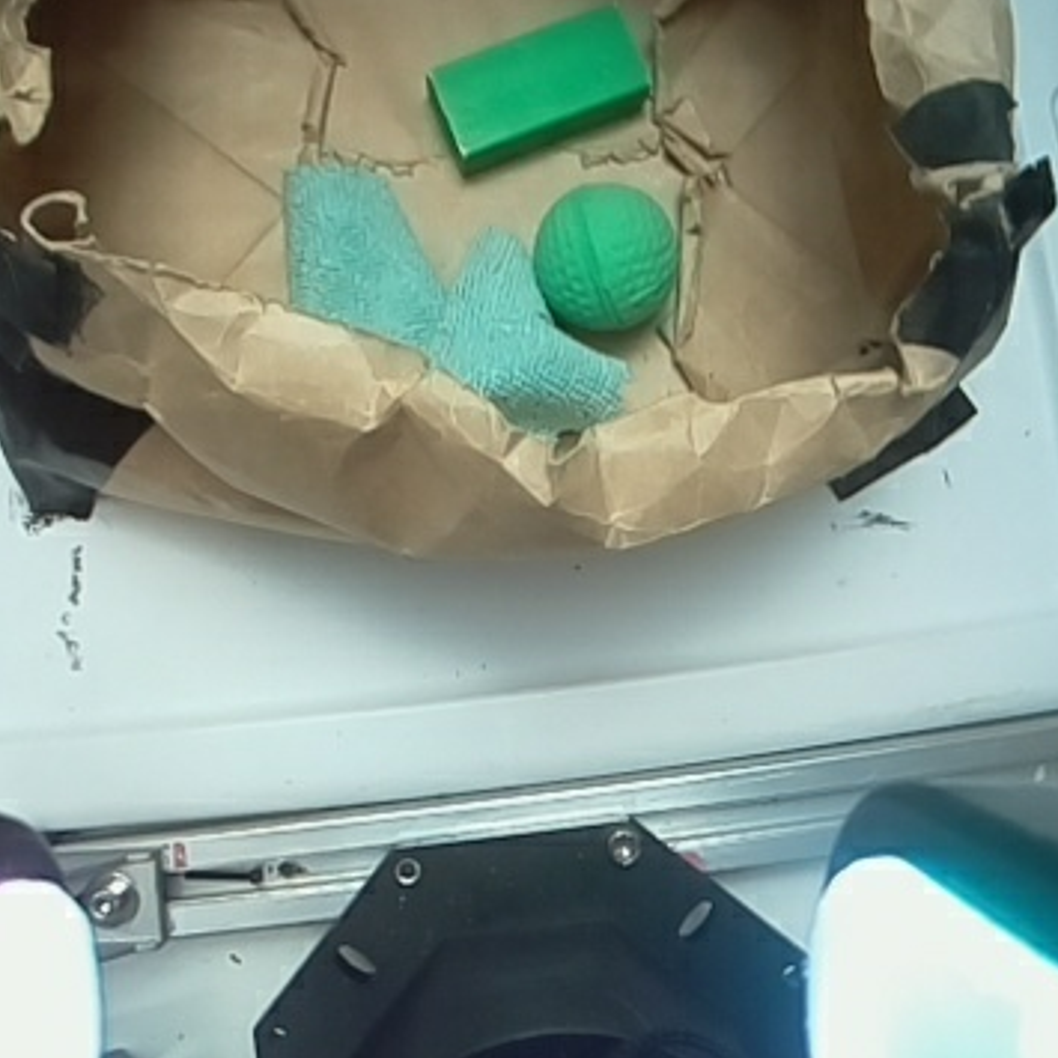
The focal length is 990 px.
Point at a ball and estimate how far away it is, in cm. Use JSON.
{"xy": [606, 257], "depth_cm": 26.6}
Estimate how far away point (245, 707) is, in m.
0.284
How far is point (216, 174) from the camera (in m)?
0.297
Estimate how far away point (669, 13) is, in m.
0.291
